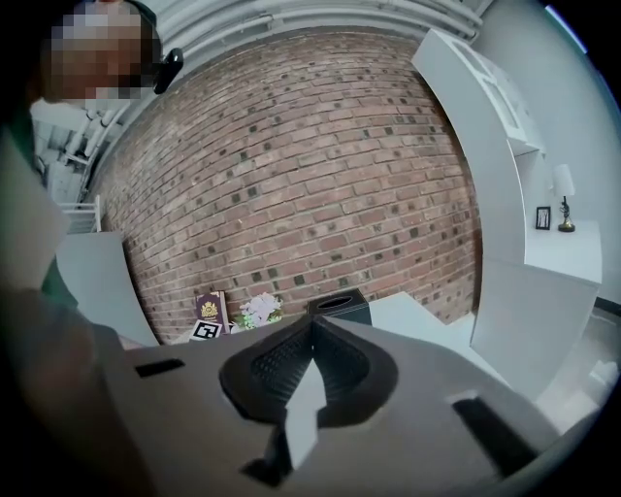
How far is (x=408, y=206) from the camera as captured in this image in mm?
546

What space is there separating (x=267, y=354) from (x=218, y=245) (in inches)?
26.55

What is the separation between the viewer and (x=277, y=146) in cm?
53.9

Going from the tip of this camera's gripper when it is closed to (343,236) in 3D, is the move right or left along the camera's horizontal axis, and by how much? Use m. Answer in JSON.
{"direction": "right", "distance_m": 0.128}

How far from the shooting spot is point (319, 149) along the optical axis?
53.6 centimetres

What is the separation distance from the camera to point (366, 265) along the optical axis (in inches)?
22.93

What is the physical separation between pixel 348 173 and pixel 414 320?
579 millimetres

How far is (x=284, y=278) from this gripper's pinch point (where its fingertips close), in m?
0.516

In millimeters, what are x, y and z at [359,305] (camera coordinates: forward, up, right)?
(423, -188, 142)

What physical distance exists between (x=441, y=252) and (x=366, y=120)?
69.3 centimetres

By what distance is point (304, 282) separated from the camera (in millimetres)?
601

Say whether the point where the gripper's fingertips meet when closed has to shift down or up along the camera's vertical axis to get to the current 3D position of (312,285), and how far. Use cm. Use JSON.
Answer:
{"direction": "down", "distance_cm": 12.1}

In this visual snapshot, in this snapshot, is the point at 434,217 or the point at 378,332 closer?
the point at 378,332

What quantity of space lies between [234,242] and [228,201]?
180 millimetres

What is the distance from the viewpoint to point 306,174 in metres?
0.550

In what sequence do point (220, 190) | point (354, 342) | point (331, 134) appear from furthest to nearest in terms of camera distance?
1. point (220, 190)
2. point (331, 134)
3. point (354, 342)

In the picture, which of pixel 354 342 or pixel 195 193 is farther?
pixel 195 193

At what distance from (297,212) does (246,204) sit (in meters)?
0.219

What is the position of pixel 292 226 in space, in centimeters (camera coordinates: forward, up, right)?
(57.7, 7.1, -8.3)

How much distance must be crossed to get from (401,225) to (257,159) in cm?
66.4

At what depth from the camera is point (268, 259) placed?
1.956ft

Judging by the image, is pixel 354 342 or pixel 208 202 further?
pixel 208 202

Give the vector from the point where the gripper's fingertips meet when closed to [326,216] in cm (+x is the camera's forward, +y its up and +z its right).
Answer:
(46.1, 16.1, 5.9)

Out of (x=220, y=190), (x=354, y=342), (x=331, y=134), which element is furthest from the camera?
(x=220, y=190)

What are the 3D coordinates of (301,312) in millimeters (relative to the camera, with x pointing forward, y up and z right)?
(616, -301, -54)

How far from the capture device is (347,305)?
1.453 ft

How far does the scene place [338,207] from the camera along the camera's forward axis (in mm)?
561
